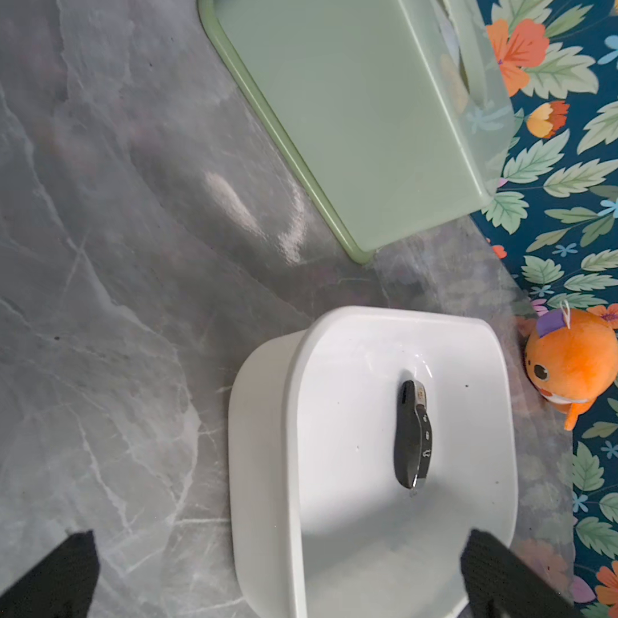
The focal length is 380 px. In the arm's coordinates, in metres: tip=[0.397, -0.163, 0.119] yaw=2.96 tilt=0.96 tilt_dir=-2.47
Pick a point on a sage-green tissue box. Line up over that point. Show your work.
Sage-green tissue box: at (368, 79)
Where the gripper would land: (128, 493)
Error right in the image: about 0.080 m
Error up in the image: about 0.196 m
Image right, in the arm's axes = (cos(yaw), sin(yaw)) = (cos(2.96), sin(2.96)) = (-0.984, 0.181)
Image up, in the arm's axes = (-sin(yaw), cos(yaw)) = (-0.181, -0.984)
Move = error right * image right + error up * image up = 0.080 * (-0.984, 0.181) + 0.196 * (-0.181, -0.984) = (-0.114, -0.178) m
Target = tip + move = (0.397, -0.163) + (-0.114, -0.178) = (0.283, -0.341) m
Distance to move = sqrt((-0.114)^2 + (-0.178)^2) = 0.211 m
Lined up before moving (within 0.02 m)? 0.211 >= 0.02, so no
